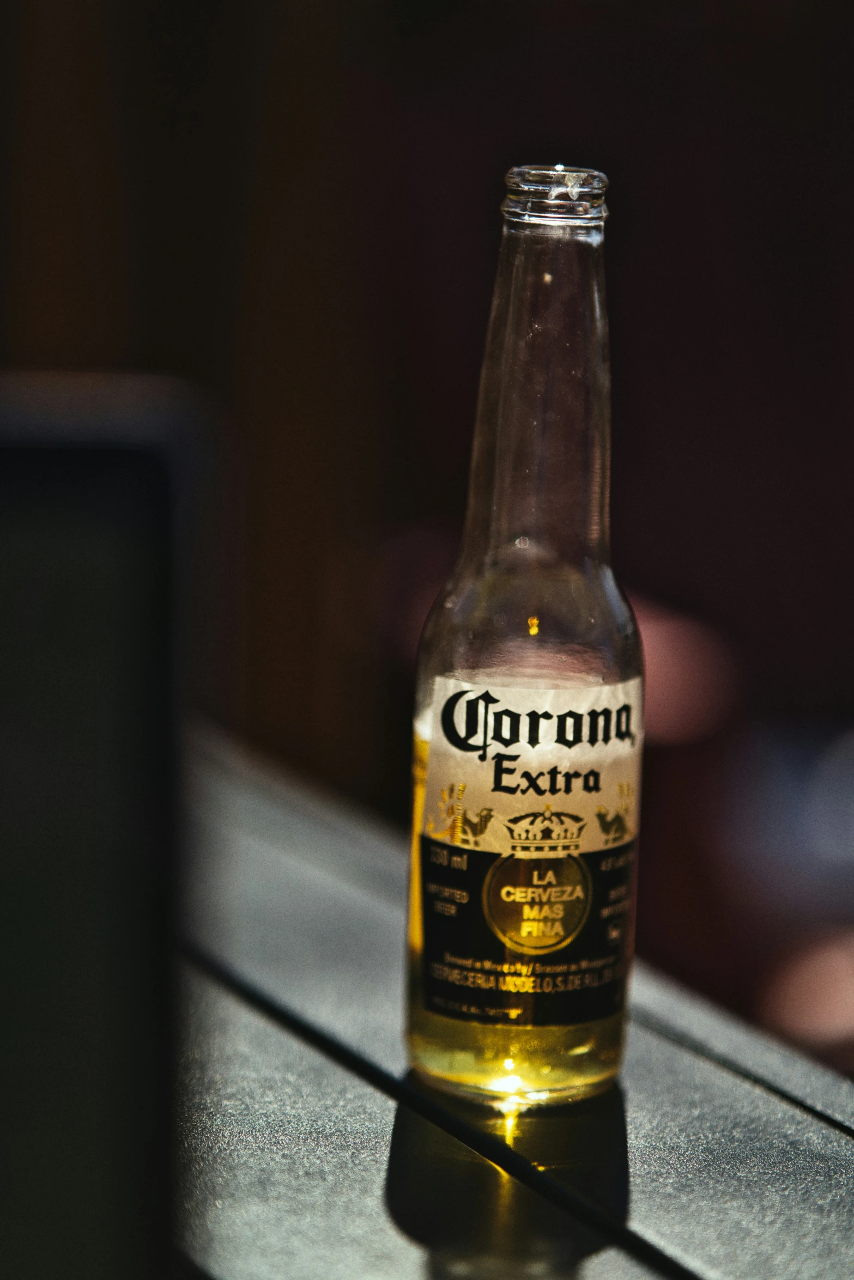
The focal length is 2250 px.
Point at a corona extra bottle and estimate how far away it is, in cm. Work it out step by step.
Location: (530, 696)
Opposite edges: (511, 1106), (556, 165)
Span in pixels = √((556 - 511)² + (1106 - 165)²) = 942 px
Actual span ≈ 24.1 cm
Depth = focal length × actual span / span in pixels = 2250 × 24.1 / 942 = 57.6 cm
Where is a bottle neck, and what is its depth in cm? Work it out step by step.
Location: (541, 407)
Opposite edges: (532, 568), (555, 225)
Span in pixels = √((555 - 532)² + (568 - 225)²) = 344 px
Actual span ≈ 9.1 cm
Depth = focal length × actual span / span in pixels = 2250 × 9.1 / 344 = 59.5 cm
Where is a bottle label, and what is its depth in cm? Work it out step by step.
Location: (529, 851)
Opposite edges: (519, 1023), (539, 690)
Span in pixels = √((539 - 519)² + (1023 - 690)²) = 334 px
Actual span ≈ 8.4 cm
Depth = focal length × actual span / span in pixels = 2250 × 8.4 / 334 = 56.6 cm
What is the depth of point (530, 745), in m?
0.564
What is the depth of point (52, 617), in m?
0.411
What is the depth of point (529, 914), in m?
0.563
